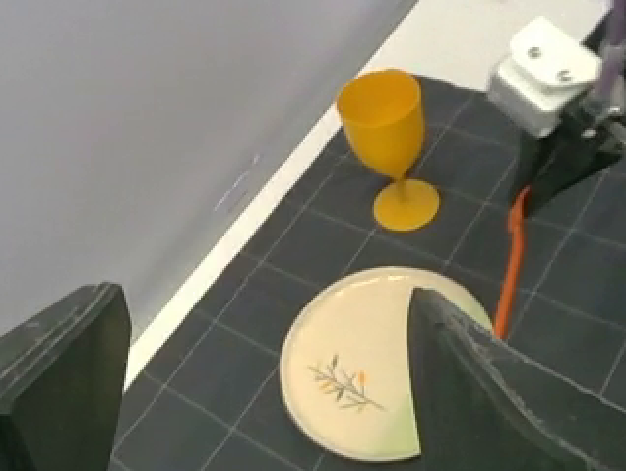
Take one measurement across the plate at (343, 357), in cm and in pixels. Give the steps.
Physical size ~ 20.9 cm
Edges: (323, 447), (422, 270)
Size in the image = sqrt((422 - 323)**2 + (447 - 270)**2) = 203 px
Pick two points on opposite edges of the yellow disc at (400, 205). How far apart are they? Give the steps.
Physical size ~ 7.1 cm
Edges: (375, 205), (438, 205)
Size in the image = 438 - 375 = 63 px
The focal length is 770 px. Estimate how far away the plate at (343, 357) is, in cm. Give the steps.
Depth = focal length * physical size / size in the image = 770 * 20.9 / 203 = 79.3 cm
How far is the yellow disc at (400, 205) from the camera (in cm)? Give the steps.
Depth = focal length * physical size / size in the image = 770 * 7.1 / 63 = 86.8 cm
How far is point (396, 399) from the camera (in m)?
0.721
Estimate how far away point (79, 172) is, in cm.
79.3
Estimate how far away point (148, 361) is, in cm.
83.7
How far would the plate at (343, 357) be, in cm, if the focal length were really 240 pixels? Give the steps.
Depth = focal length * physical size / size in the image = 240 * 20.9 / 203 = 24.7 cm
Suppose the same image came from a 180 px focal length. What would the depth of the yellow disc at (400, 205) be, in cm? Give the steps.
Depth = focal length * physical size / size in the image = 180 * 7.1 / 63 = 20.3 cm
